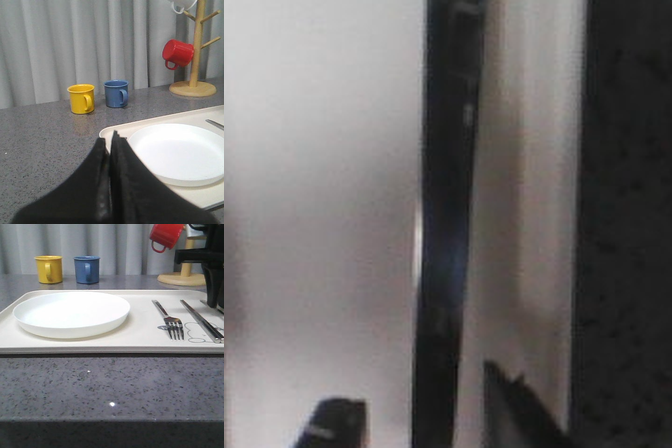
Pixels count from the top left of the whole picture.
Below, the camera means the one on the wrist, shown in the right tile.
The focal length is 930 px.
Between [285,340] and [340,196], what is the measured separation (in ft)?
0.080

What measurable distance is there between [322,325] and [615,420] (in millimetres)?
48

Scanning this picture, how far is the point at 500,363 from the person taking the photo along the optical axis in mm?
141

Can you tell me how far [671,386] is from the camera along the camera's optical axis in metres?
0.145

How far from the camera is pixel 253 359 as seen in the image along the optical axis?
141 millimetres

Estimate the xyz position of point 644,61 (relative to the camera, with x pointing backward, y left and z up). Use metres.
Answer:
(-0.131, -0.027, 0.023)

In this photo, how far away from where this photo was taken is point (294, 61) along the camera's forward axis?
0.128m

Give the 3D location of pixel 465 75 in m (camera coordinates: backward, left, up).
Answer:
(-0.128, -0.002, 0.020)

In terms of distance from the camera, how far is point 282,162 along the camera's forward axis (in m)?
0.132

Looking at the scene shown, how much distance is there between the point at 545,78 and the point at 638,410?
5.5 cm

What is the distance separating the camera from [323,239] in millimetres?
135

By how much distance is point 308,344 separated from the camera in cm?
14.0

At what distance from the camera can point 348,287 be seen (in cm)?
13.7

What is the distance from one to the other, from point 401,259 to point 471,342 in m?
0.017
